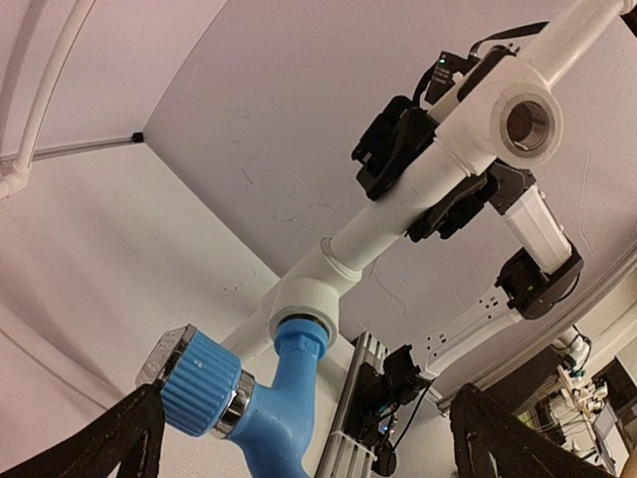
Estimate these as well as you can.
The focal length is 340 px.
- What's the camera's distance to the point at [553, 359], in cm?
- 119.0 cm
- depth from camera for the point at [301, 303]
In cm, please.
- 17.7 cm
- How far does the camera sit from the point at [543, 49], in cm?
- 12.5 cm
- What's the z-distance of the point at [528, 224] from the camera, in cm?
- 34.8 cm
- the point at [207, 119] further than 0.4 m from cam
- yes
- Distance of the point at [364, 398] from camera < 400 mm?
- no
